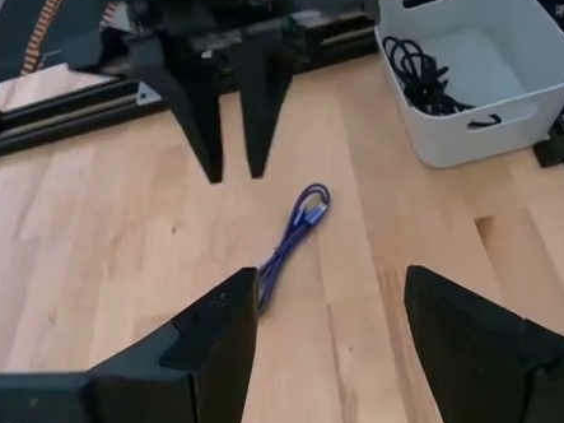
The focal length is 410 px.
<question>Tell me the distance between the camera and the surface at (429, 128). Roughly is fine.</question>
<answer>The surface at (429, 128) has a depth from the camera of 14 inches.</answer>
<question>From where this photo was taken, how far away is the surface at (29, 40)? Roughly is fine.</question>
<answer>In this image, the depth of the surface at (29, 40) is roughly 102 inches.</answer>
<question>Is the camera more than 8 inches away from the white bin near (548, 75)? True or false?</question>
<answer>True</answer>
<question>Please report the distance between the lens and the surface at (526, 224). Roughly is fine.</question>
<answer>The camera is separated from the surface at (526, 224) by 13 inches.</answer>
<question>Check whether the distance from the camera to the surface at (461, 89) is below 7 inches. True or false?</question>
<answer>False</answer>
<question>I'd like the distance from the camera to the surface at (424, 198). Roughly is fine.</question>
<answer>In this image, the depth of the surface at (424, 198) is roughly 15 inches.</answer>
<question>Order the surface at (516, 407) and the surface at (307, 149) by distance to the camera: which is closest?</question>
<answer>When the surface at (516, 407) and the surface at (307, 149) are compared by distance to the camera, the closer is the surface at (516, 407).</answer>
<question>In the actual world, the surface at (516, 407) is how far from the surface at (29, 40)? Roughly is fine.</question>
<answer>The surface at (516, 407) and the surface at (29, 40) sit about 125 inches from each other.</answer>
